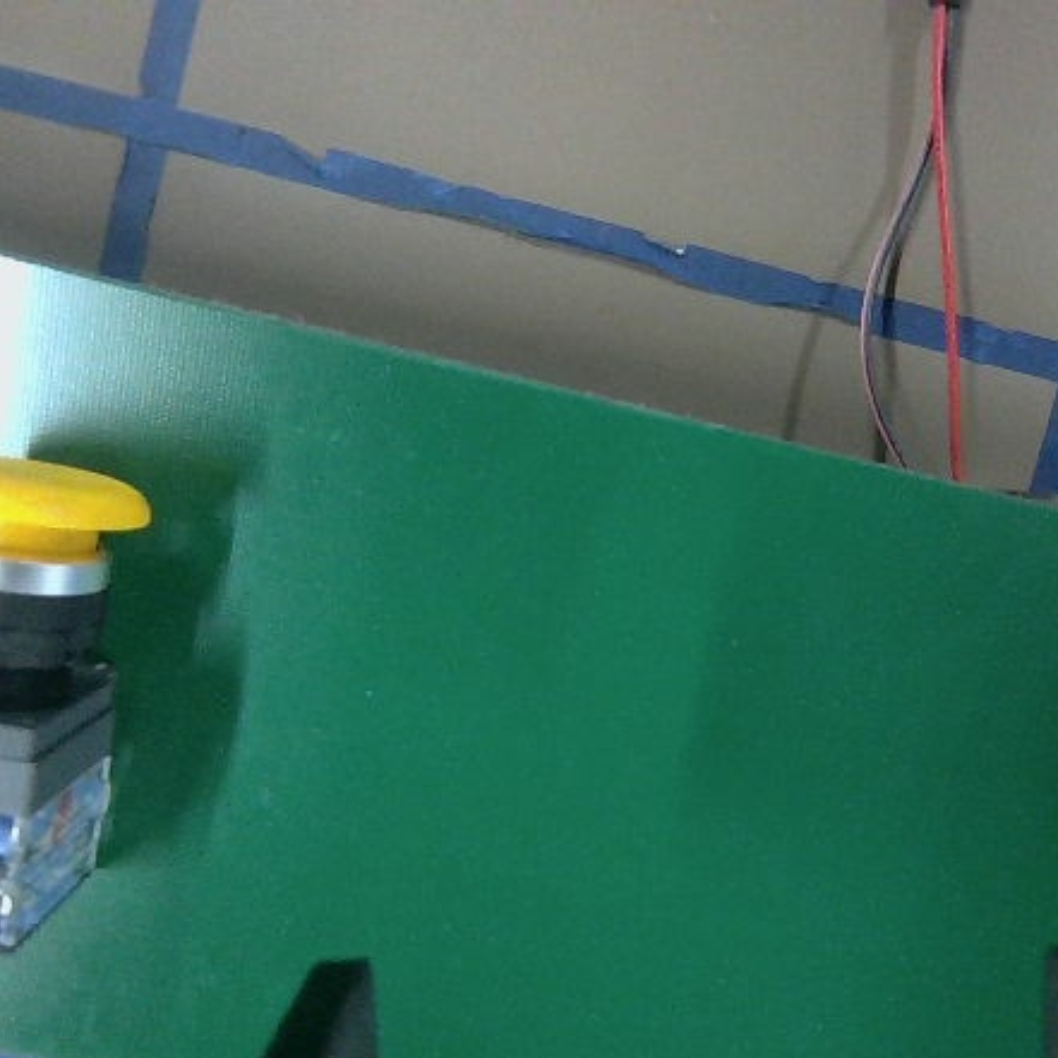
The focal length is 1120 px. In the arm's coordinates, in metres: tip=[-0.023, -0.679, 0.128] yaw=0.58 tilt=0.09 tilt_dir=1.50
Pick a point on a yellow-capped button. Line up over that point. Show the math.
Yellow-capped button: pixel (20, 509)
Where the gripper would land: (665, 863)
Gap right in the picture ~ -0.103 m
Gap up in the picture ~ 0.070 m
Picture right, in the arm's axes = (cos(yaw), sin(yaw)) = (cos(0.58), sin(0.58)) = (0.836, 0.548)
Picture up, in the arm's axes = (-sin(yaw), cos(yaw)) = (-0.548, 0.836)
Move = gap right * picture right + gap up * picture up = -0.103 * (0.836, 0.548) + 0.070 * (-0.548, 0.836) = (-0.124, 0.002) m
New position = tip + move = (-0.023, -0.679) + (-0.124, 0.002) = (-0.147, -0.677) m
Length of the move = sqrt((-0.124)**2 + 0.002**2) = 0.124 m
Lined up already (within 0.02 m)? 0.124 >= 0.02, so no
